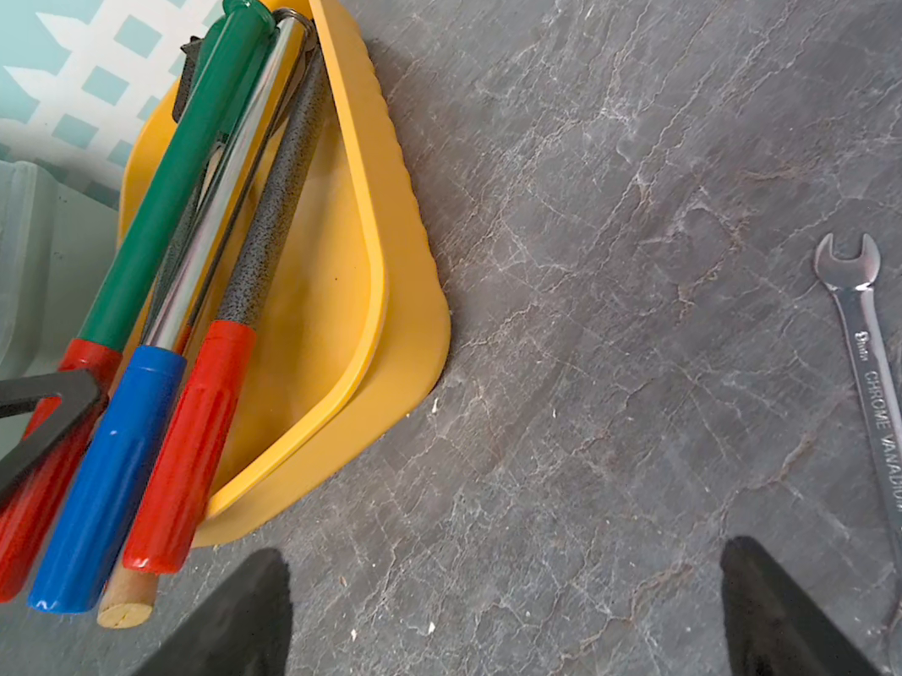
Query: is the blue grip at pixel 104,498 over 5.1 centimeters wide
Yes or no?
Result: no
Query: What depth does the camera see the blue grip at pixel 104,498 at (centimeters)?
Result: 25.8
